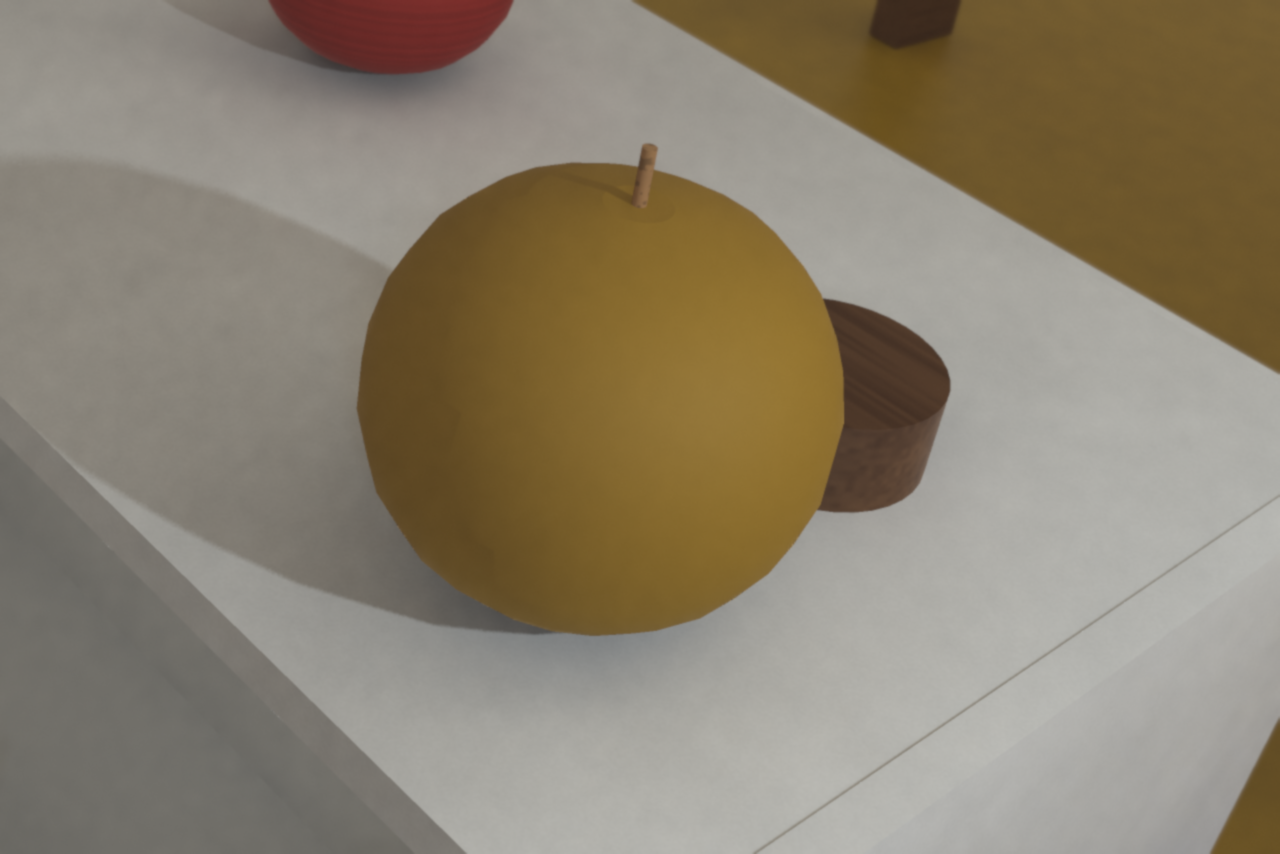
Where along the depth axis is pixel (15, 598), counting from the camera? Approximately 0.535 m.
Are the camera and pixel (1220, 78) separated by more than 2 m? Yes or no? yes
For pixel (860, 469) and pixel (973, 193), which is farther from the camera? Pixel (973, 193) is further.
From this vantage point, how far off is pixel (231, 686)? Around 0.492 m.
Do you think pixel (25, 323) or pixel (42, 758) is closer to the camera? Going with pixel (25, 323).
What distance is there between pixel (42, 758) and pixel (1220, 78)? approx 3.001 m
